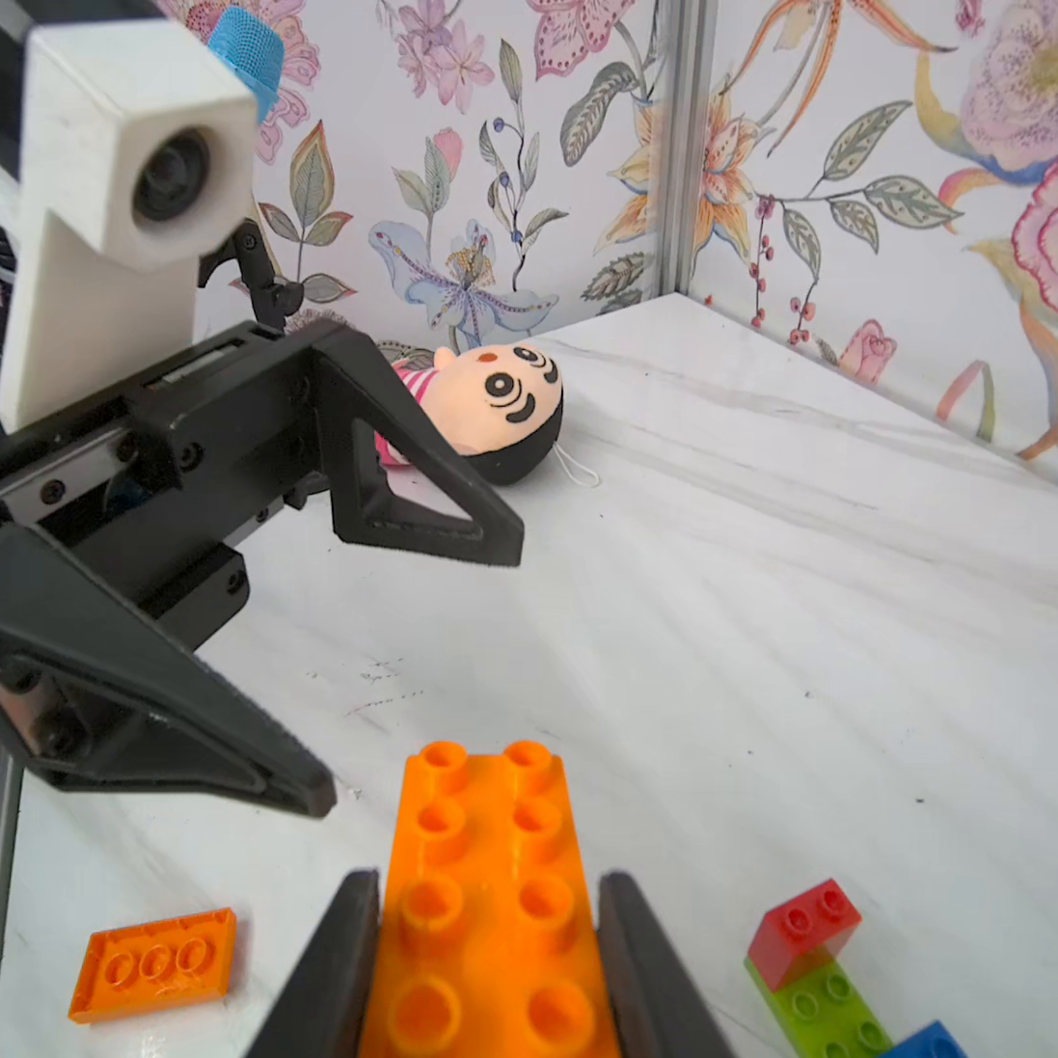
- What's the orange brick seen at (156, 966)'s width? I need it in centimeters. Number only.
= 3.7
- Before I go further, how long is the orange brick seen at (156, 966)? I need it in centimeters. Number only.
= 6.9
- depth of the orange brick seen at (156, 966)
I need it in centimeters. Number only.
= 28.6
